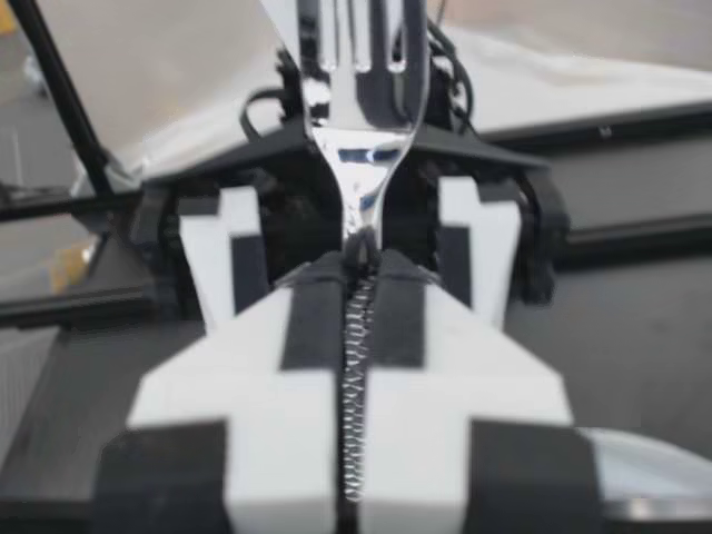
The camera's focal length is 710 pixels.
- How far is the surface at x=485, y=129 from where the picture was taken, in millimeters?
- The surface at x=485, y=129 sits about 750 millimeters away.
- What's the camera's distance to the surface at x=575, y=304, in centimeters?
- It's roughly 56.0 centimeters from the lens.
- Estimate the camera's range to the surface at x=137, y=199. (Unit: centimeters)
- 76.2 centimeters from the camera.
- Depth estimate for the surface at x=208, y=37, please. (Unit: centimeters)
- 74.7 centimeters from the camera.
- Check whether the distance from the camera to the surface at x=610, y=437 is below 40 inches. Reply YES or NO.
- YES
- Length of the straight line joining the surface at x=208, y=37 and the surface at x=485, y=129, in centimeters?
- I get 30.8 centimeters.
